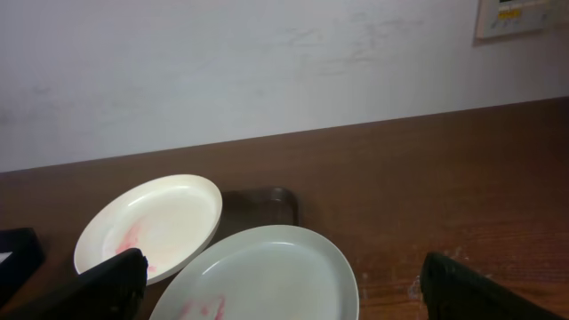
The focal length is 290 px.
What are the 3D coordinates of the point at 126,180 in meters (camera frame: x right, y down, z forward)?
(-0.302, 0.040, 0.559)

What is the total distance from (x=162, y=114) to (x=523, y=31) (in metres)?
0.721

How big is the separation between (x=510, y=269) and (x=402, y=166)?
20.6 cm

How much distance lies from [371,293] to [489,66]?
0.532m

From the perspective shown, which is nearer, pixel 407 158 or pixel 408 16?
pixel 407 158

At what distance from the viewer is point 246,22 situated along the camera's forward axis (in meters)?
0.533

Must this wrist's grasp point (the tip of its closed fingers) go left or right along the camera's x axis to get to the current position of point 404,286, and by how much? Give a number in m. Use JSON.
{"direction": "right", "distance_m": 0.116}

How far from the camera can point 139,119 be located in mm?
629

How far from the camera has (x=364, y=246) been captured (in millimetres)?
322

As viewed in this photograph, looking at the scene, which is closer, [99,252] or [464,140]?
[99,252]

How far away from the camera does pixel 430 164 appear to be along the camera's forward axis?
17.53 inches

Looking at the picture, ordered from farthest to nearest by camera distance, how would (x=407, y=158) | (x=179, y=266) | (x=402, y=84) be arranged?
(x=402, y=84) → (x=407, y=158) → (x=179, y=266)

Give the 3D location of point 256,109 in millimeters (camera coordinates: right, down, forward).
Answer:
(-54, -105, 615)

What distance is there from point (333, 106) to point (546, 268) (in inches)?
16.76

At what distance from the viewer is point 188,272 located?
298mm

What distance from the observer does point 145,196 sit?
1.429 ft

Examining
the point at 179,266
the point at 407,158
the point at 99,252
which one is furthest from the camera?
the point at 407,158

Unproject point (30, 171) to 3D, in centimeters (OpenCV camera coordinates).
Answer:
(-59.8, 2.8, 68.0)

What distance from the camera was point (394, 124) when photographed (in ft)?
1.950

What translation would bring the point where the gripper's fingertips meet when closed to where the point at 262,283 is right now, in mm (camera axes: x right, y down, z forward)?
(-20, 93, 201)

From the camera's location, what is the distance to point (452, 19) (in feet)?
1.711

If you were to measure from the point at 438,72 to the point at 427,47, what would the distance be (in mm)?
58

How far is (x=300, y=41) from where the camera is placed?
0.547 m

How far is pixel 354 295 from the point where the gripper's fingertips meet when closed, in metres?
0.170

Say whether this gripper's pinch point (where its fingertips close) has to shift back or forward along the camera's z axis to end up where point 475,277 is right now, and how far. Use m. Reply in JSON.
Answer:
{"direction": "back", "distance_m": 0.023}

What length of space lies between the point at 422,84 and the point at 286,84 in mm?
275
